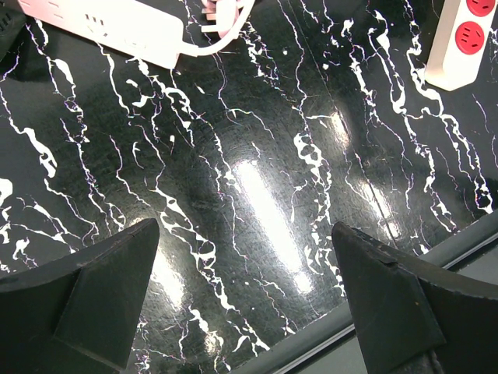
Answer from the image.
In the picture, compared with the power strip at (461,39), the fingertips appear lower.
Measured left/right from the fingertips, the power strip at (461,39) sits 9.3 inches right.
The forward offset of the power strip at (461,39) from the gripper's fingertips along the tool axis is 10.4 inches.
